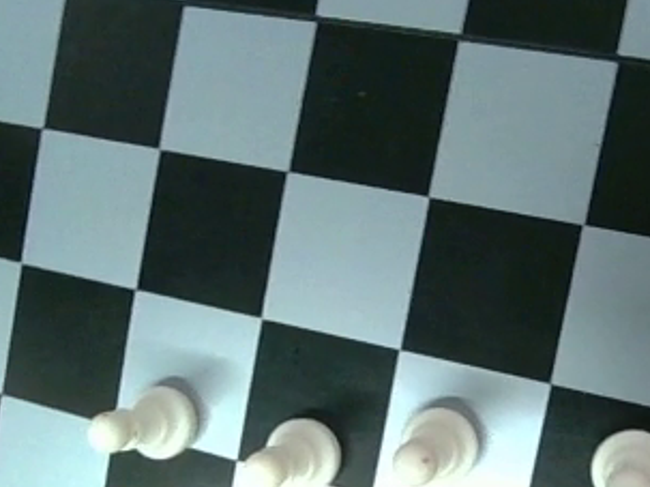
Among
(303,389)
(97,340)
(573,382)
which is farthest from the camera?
(97,340)

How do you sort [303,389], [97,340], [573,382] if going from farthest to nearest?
1. [97,340]
2. [303,389]
3. [573,382]

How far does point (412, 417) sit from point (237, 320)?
1.75 inches

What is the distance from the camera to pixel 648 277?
15.3 cm

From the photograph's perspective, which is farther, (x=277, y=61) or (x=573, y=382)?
(x=277, y=61)

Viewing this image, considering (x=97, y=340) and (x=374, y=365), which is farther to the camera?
(x=97, y=340)

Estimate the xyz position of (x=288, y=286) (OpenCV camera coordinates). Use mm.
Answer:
(-7, 9, 182)

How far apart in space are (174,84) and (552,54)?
8.3 cm

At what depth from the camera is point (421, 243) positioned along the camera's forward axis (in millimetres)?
171

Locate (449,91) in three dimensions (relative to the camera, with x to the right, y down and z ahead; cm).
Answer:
(2.5, -3.0, 17.1)

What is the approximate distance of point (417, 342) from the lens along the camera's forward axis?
6.70 inches

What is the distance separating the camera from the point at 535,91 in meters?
0.164

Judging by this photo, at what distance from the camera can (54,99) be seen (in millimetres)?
208

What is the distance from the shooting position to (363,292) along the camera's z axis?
0.576 ft

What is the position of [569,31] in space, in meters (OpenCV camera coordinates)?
(0.047, -0.041, 0.162)

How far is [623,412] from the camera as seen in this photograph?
0.153 m

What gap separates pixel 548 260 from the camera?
16.1cm

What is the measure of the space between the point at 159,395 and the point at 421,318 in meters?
0.061

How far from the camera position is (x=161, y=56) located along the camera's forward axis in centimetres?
19.8

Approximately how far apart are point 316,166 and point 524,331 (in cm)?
5.6

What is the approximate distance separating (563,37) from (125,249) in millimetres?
106

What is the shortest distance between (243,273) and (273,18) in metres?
0.055
